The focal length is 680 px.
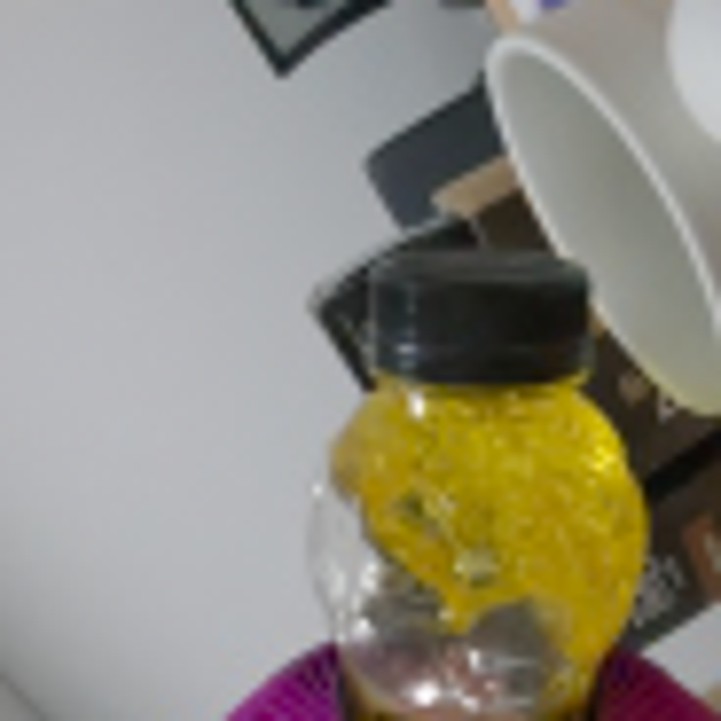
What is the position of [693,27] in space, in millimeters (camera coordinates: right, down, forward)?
(38, -41, 68)

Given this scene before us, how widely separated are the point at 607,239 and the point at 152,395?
154.5 centimetres

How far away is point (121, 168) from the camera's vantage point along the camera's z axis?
145.4 centimetres

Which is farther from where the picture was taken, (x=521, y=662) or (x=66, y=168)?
(x=66, y=168)

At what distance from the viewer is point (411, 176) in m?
1.225

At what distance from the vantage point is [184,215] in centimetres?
148.7

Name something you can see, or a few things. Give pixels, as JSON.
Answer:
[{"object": "clear bottle", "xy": [474, 607]}]

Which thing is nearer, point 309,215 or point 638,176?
point 638,176

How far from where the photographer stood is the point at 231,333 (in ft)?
5.121

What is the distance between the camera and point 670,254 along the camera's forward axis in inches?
6.06

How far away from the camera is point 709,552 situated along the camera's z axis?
320mm

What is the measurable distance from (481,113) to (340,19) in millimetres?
300

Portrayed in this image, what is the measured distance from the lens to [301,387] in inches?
62.88

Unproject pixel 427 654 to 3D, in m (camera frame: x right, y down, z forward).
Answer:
(0.009, 0.046, 0.101)

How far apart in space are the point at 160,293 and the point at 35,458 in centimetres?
57.0

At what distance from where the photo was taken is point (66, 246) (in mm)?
1497

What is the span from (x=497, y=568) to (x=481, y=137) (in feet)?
3.785

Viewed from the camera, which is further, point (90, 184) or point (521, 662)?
point (90, 184)
